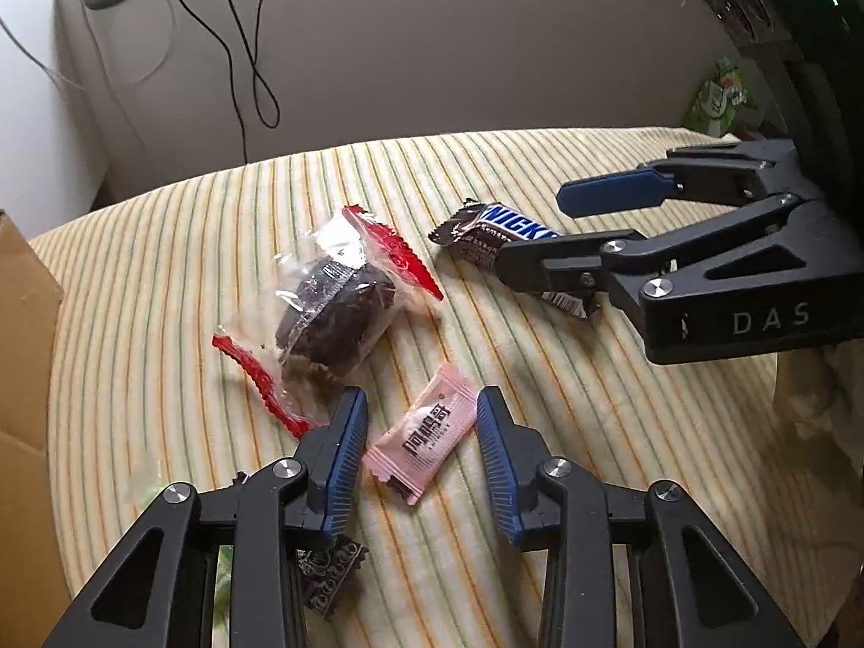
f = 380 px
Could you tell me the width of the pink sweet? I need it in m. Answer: 0.020 m
